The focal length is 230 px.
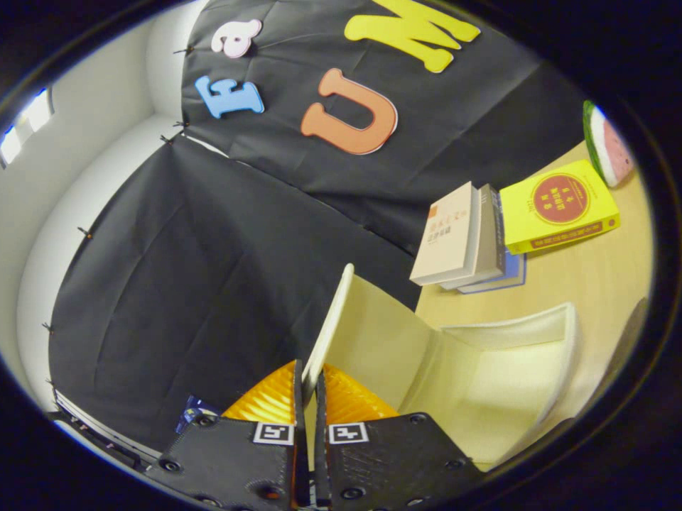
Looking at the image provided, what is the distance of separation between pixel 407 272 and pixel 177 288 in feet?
3.336

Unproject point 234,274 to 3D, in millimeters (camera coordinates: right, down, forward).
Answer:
(-433, 88, 859)

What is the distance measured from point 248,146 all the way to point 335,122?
48.7 centimetres

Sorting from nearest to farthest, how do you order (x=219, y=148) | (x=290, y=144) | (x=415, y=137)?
(x=415, y=137) → (x=290, y=144) → (x=219, y=148)

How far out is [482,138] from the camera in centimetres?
50.1

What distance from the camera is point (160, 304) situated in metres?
0.697

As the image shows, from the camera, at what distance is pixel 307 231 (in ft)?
3.196

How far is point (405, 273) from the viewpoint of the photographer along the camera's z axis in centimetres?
103.9

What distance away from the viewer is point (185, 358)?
675mm

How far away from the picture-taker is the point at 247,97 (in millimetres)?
673

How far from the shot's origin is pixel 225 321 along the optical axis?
0.793 meters

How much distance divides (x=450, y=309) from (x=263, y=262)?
0.721 metres

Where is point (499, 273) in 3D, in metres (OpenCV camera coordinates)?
(0.318, 0.039, 0.374)

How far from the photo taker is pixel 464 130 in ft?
1.684

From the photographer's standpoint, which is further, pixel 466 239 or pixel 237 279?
pixel 237 279

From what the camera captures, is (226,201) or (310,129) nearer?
(310,129)

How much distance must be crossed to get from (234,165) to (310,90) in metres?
0.600
